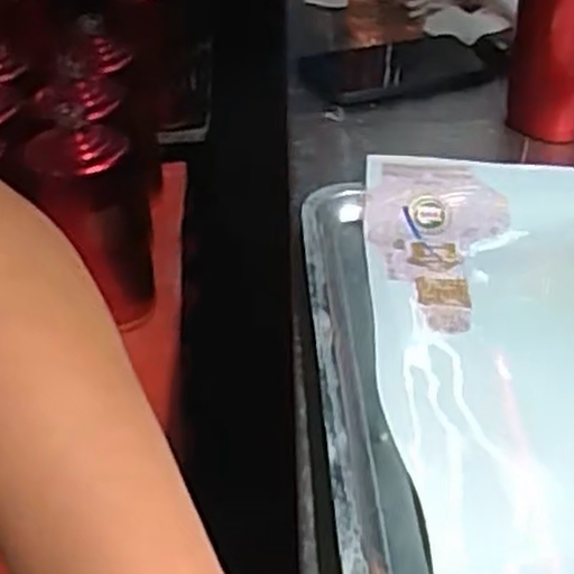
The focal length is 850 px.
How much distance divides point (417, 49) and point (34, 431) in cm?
65.6

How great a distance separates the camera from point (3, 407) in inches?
10.70

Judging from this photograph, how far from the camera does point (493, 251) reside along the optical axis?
1.731 feet

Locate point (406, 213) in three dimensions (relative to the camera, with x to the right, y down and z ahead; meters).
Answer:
(0.079, -0.048, 0.551)

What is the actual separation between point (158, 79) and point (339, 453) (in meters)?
0.767

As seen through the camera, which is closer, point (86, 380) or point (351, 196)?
point (86, 380)

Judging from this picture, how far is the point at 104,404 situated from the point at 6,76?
0.690 meters

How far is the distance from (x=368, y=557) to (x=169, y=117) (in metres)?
0.816

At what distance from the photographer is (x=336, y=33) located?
2.967ft

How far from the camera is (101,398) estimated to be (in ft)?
0.895

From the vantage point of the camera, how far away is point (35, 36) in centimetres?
102.1

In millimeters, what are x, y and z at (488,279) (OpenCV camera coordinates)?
(124, -5, 509)

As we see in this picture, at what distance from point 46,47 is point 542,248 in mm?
691

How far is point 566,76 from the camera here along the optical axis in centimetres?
64.9

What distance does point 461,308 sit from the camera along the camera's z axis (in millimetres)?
487

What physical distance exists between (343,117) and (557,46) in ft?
0.583

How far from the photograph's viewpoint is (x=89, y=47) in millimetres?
889

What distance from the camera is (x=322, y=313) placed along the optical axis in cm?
45.6

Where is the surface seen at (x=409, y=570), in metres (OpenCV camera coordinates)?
(0.053, 0.122, 0.354)
